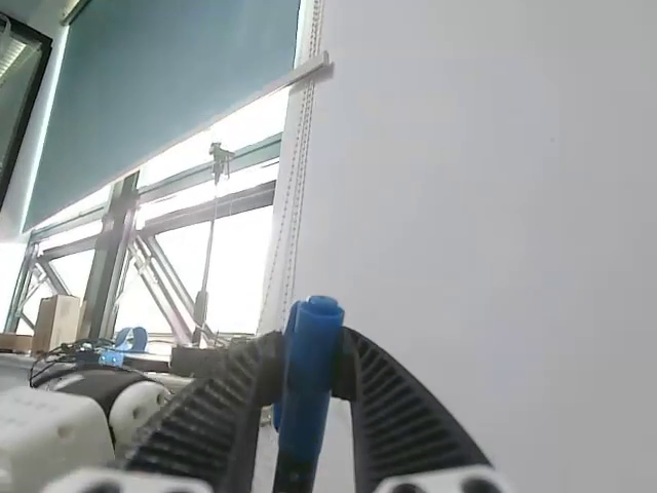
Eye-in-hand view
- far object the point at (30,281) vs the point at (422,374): the point at (30,281)
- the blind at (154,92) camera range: 129cm
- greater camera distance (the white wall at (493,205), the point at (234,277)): the point at (234,277)
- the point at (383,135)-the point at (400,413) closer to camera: the point at (400,413)
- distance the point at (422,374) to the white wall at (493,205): 20cm
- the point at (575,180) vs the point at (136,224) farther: the point at (136,224)
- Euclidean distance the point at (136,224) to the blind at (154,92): 49cm
